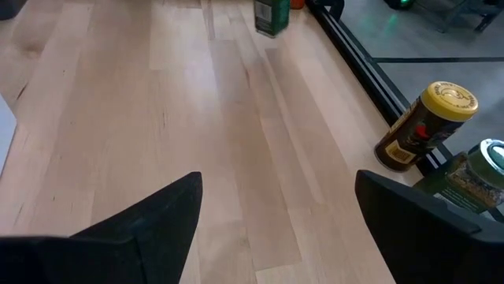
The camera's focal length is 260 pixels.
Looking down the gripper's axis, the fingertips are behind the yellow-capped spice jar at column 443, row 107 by 14.9 centimetres.
